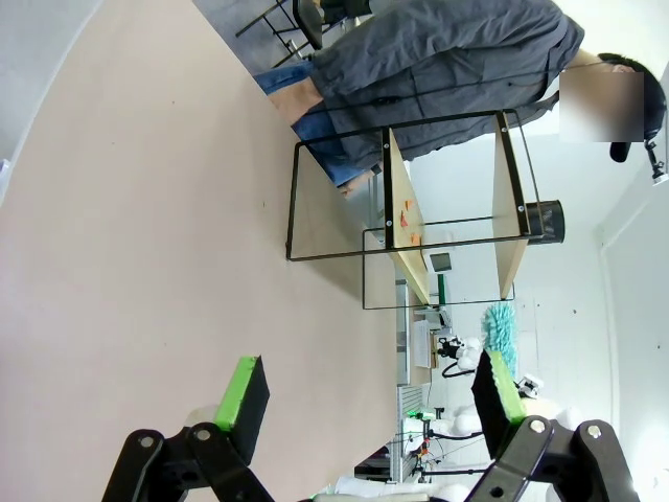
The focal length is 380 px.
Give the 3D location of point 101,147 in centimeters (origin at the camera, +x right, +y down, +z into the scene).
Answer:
(-18.6, -8.7, 25.4)

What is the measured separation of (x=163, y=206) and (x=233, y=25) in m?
1.926

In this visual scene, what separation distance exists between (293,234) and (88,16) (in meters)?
0.421

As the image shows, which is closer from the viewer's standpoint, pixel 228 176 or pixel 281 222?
pixel 228 176

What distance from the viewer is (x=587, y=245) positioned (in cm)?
323.3

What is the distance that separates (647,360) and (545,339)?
110.7 cm

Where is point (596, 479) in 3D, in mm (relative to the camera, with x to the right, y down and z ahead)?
(67, 57, 68)

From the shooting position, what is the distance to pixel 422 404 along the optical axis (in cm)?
285.5

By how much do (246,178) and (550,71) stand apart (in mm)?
642

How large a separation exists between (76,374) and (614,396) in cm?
393.9

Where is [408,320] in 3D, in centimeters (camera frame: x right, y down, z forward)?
(42.4, 36.7, 212.6)

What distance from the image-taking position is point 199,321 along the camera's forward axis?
0.356 m

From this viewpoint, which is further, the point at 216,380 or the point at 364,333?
the point at 364,333

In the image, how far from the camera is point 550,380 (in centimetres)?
306.7

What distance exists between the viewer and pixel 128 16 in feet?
0.873

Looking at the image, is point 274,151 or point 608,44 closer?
point 274,151

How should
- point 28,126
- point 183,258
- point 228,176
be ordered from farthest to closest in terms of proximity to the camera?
point 228,176
point 183,258
point 28,126

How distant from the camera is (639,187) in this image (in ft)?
7.525

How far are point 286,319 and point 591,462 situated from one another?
484 millimetres

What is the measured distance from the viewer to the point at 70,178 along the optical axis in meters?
0.226

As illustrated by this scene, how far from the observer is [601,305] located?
301.6cm

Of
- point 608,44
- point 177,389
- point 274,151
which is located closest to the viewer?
point 177,389

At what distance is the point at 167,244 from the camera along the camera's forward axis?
32.5cm
